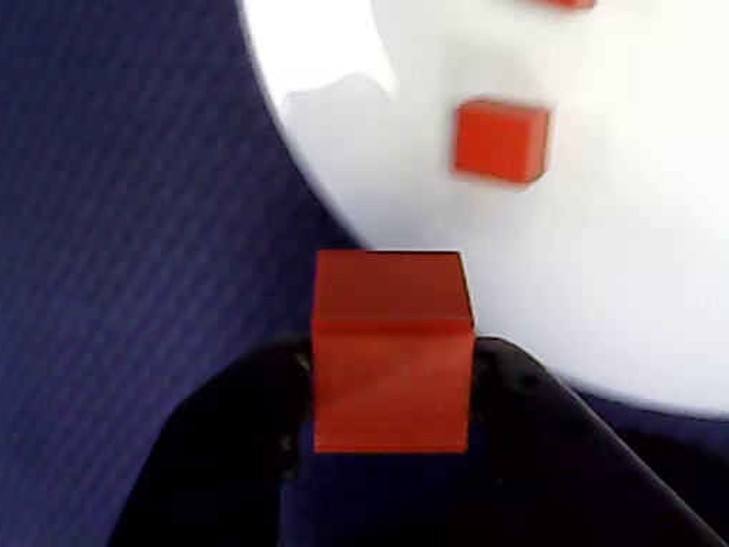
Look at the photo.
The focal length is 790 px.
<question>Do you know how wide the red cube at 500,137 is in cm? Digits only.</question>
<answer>3</answer>
